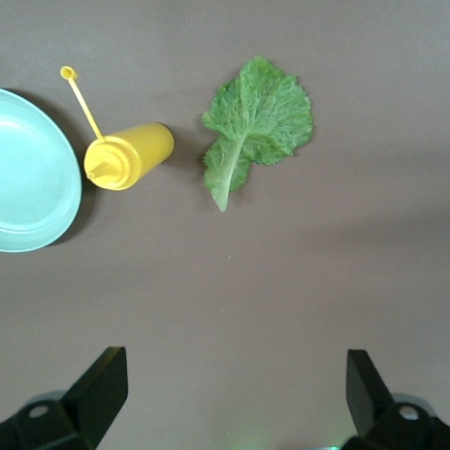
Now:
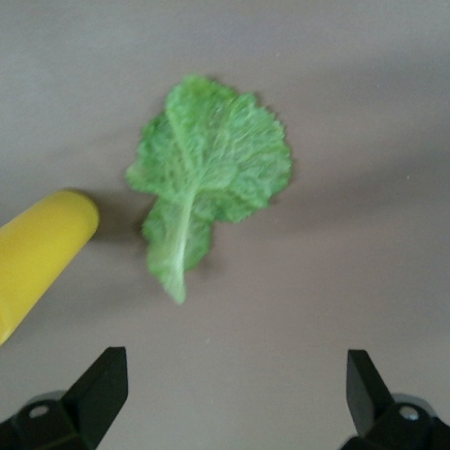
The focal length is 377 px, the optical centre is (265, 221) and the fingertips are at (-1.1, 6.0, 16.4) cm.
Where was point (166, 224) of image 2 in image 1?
[222, 154]
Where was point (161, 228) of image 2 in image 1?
[218, 157]
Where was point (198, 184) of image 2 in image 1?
[249, 130]
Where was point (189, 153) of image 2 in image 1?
[248, 107]
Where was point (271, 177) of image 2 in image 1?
[297, 134]
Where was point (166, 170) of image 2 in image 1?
[228, 118]
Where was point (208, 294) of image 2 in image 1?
[238, 216]
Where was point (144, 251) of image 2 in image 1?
[202, 174]
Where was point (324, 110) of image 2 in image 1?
[339, 95]
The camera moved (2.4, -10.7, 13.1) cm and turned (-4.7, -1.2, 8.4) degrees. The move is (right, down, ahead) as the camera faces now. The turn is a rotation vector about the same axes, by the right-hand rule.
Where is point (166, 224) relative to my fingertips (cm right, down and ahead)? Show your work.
Match in image 1: (222, 154)
Lens distortion: small
Without the rotation = (222, 154) rotated by (4.7, 1.2, -8.4) degrees = (218, 128)
Parallax in y = 128 - 224 = -96 px
Pixels from centre = 128 - 221 = -93 px
Depth = (focal length * move down - pixels from centre * move ahead) / parallax = (377 * (-10.7) - (-93) * 13.1) / (-96) = (-4033.9 - (-1218.3)) / (-96) = -2815.6 / (-96) = 29.3 cm
Right of the camera = (x - centre x) * depth / focal length = (166 - 265) * 29.3 / 377 = -7.7 cm
Down from the camera = (y - centre y) * depth / focal length = (224 - 221) * 29.3 / 377 = 0.2 cm
Offset = (right, down, depth) - fingertips = (-7.7, 0.2, 29.3) - (-1.1, 6.0, 16.4) = (-6.6, -5.8, 12.9) cm
Between the fingers? no
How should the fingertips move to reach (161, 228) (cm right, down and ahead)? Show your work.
Match in image 1: (218, 157)
Lens distortion: small
Without the rotation = (218, 157) rotated by (4.7, 1.2, -8.4) degrees = (214, 132)
Parallax in y = 132 - 228 = -96 px
Pixels from centre = 132 - 221 = -89 px
Depth = (focal length * move down - pixels from centre * move ahead) / parallax = (377 * (-10.7) - (-89) * 13.1) / (-96) = (-4033.9 - (-1165.9)) / (-96) = -2868 / (-96) = 29.9 cm
Right of the camera = (x - centre x) * depth / focal length = (161 - 265) * 29.9 / 377 = -8.2 cm
Down from the camera = (y - centre y) * depth / focal length = (228 - 221) * 29.9 / 377 = 0.6 cm
Offset = (right, down, depth) - fingertips = (-8.2, 0.6, 29.9) - (-1.1, 6.0, 16.4) = (-7.1, -5.4, 13.5) cm
Between the fingers? no
